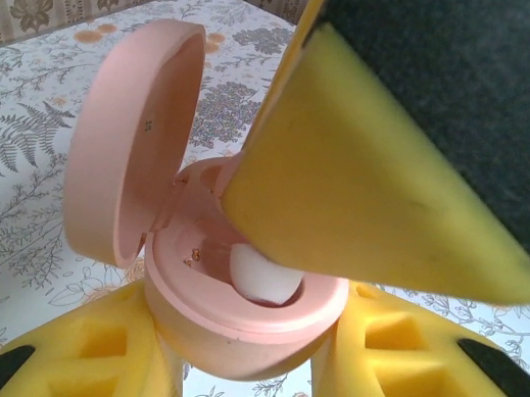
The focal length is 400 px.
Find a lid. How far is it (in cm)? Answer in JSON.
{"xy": [127, 141], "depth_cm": 5.4}
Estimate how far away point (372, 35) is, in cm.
3.4
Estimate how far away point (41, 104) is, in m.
0.472
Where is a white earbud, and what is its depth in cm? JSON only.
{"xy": [265, 276], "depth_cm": 6.4}
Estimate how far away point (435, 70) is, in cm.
3.4
